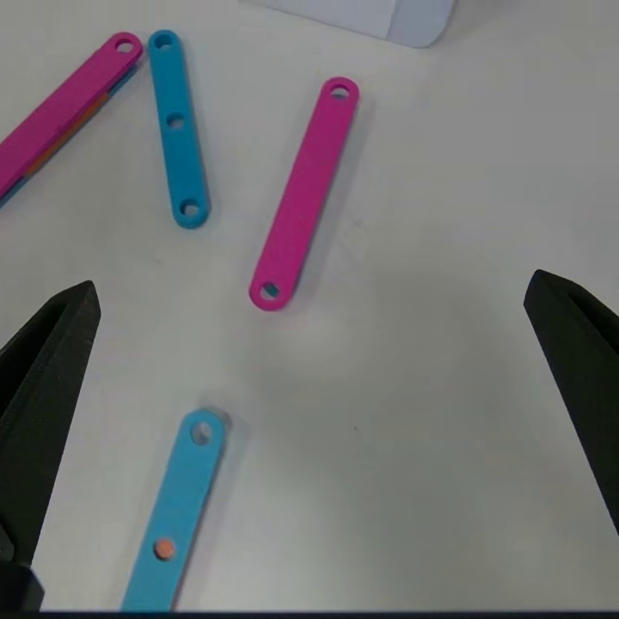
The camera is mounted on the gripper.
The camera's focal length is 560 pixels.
Prompt: the pink bar at (275, 280), width
[meters] No need to be exact.
Response: To grasp the pink bar at (275, 280), the gripper must open about 0.02m.

